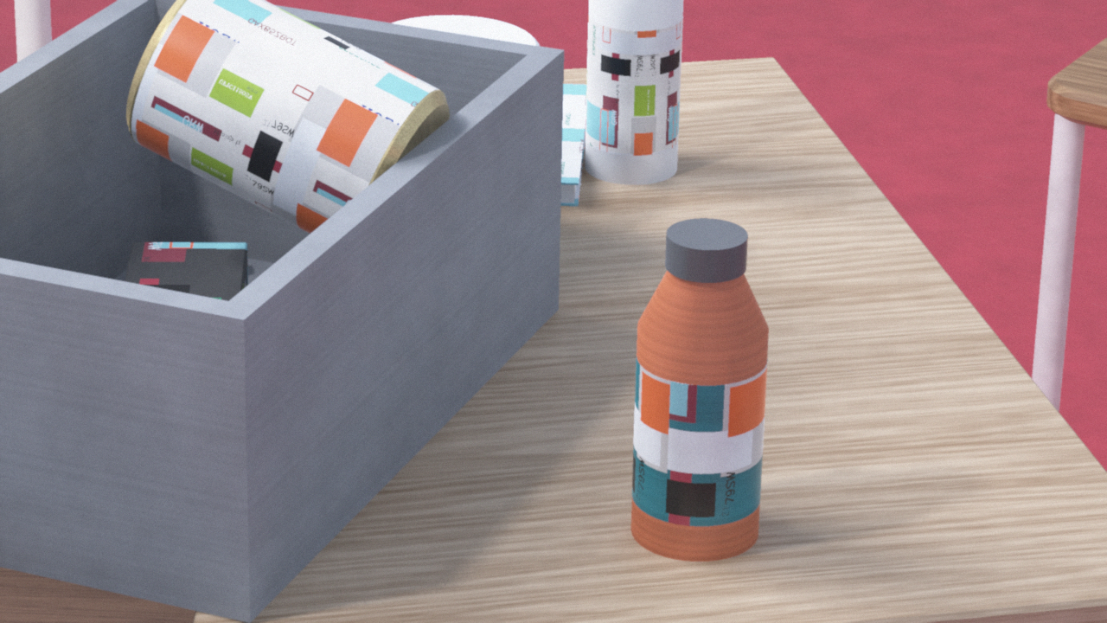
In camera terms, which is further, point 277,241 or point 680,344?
point 277,241

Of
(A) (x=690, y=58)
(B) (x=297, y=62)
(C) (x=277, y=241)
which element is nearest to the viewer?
(B) (x=297, y=62)

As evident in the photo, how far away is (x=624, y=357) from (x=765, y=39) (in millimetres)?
3103

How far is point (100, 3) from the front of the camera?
179.78 inches

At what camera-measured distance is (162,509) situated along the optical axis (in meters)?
1.20

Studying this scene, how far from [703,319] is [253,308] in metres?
0.17

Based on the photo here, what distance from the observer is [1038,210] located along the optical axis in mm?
3962

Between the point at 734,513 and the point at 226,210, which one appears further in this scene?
the point at 226,210

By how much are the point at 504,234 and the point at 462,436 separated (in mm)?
91

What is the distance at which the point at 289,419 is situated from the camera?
3.967 ft

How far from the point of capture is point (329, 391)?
48.81 inches

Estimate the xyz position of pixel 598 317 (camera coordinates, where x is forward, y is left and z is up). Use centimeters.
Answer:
(145.7, -2.0, -0.2)

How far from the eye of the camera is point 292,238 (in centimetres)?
148.6

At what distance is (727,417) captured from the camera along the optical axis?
4.050 feet

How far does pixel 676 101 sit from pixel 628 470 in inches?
12.40

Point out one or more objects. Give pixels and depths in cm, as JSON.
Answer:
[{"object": "bottle", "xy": [700, 400], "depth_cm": 123.0}]

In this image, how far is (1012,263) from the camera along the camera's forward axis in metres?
3.82

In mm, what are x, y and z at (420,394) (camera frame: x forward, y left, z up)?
(1326, 53, -33)
